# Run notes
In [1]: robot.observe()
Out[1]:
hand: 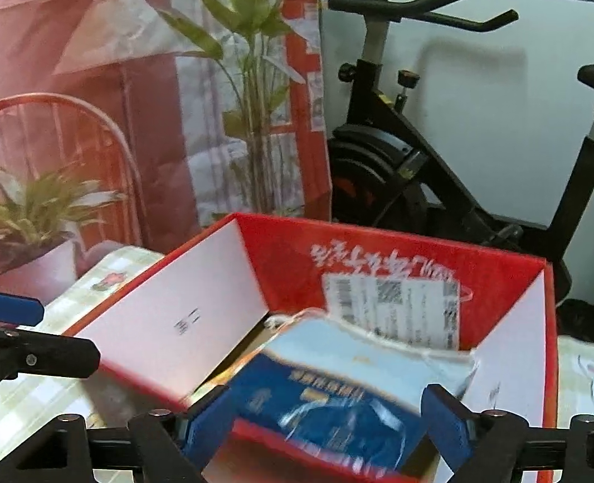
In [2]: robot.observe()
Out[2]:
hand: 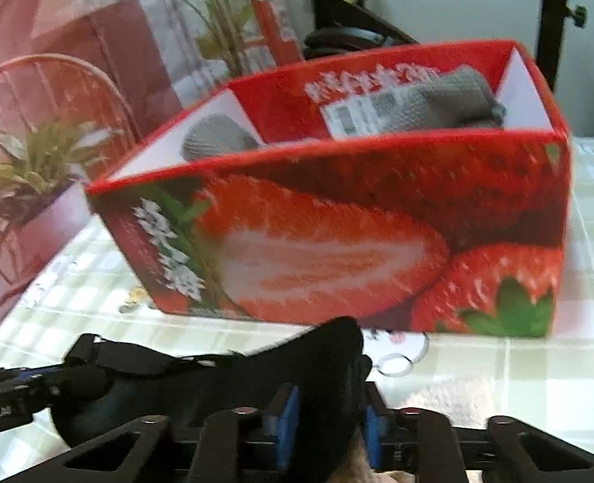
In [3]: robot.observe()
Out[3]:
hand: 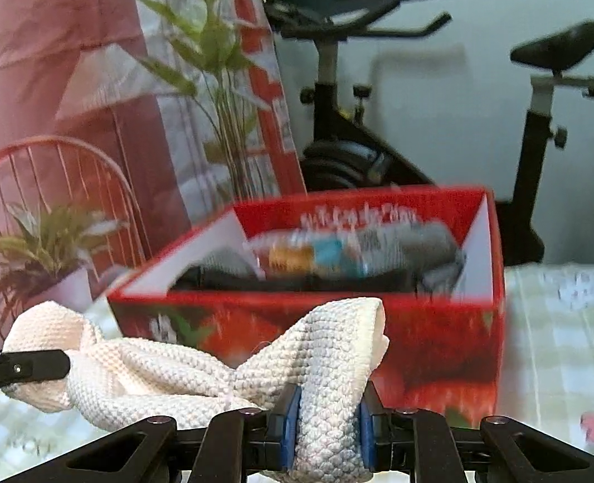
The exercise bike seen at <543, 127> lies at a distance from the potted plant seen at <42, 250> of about 1056 mm.
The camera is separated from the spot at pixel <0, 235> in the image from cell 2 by 533 mm.
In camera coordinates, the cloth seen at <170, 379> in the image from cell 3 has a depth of 167 mm.
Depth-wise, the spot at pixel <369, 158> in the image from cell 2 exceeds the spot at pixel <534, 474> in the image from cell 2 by 129 mm.
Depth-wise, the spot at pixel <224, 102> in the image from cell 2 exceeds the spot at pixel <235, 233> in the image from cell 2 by 182 mm.
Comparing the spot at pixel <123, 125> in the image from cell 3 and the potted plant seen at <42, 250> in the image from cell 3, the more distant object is the spot at pixel <123, 125> in the image from cell 3.
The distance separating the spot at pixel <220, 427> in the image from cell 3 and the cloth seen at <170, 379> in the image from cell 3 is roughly 94 mm.
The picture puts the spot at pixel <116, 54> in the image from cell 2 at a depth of 649 mm.
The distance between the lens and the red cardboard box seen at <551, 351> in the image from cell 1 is 203 mm.
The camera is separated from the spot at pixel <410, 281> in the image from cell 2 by 220 mm.
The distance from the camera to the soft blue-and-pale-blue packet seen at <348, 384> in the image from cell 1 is 287 mm.
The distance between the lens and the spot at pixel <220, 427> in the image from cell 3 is 82 mm.
